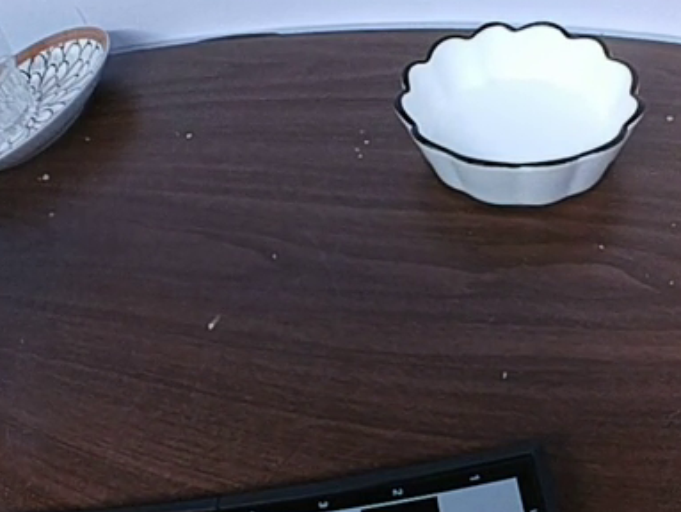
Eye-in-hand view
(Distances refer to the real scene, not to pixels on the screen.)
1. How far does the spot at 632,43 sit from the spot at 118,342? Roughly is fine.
42 centimeters.
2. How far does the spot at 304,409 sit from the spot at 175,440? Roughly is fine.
7 centimeters.
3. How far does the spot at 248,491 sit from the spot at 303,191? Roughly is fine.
19 centimeters.
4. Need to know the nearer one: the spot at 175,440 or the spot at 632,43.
The spot at 175,440.
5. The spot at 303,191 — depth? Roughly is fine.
38 centimeters.
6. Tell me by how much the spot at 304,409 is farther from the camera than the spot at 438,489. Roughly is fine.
6 centimeters.
